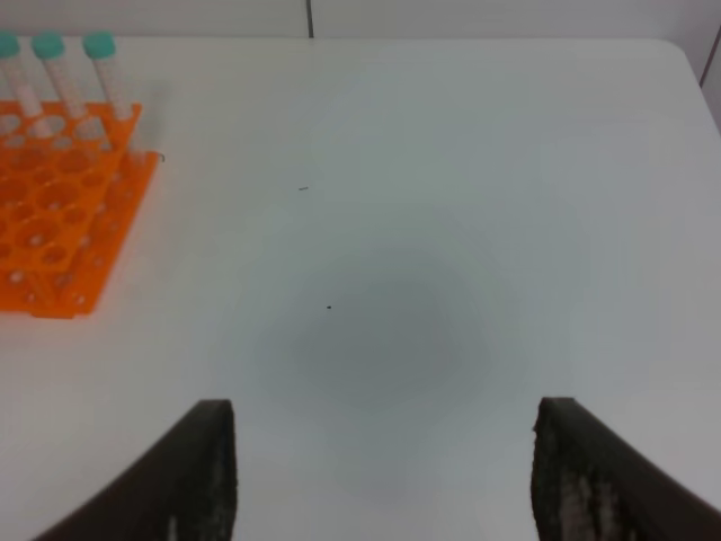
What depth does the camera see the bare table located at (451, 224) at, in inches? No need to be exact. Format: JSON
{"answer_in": 20}

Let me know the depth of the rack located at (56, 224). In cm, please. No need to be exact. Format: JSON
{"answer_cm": 44}

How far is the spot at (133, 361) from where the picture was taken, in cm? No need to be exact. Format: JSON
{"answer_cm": 44}

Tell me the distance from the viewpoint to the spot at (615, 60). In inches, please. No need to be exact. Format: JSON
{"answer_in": 26}

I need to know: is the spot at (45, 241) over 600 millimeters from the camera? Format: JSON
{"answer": false}

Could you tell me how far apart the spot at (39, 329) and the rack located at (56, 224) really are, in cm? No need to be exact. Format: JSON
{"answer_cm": 7}

